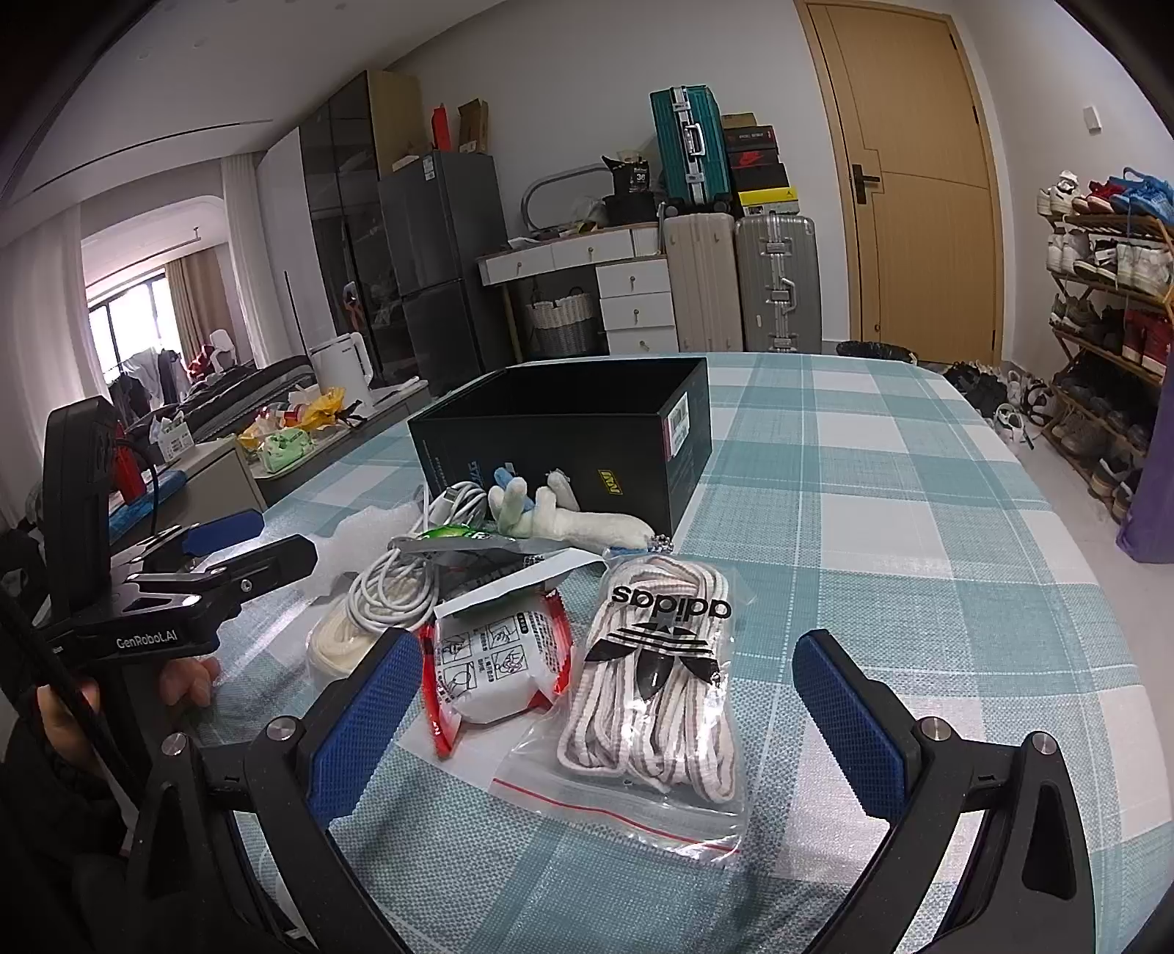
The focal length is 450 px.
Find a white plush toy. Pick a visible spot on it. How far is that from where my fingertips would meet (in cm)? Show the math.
Where the fingertips would meet: at (612, 633), depth ≈ 12.9 cm
White plush toy: at (556, 518), depth ≈ 23.5 cm
Ahead = object depth - fingertip depth = 23.5 - 12.9 = 10.6 cm
Right of the fingertips ≈ -2.8 cm
Down from the fingertips ≈ -3.2 cm
Straight-line distance = sqrt(ahead^2 + right^2 + down^2) = sqrt(10.6^2 + (-2.8)^2 + (-3.2)^2) = 11.4 cm
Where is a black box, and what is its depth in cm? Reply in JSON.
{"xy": [625, 425], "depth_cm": 22.0}
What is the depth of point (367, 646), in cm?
17.4
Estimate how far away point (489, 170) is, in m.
2.016
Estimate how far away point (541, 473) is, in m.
0.257
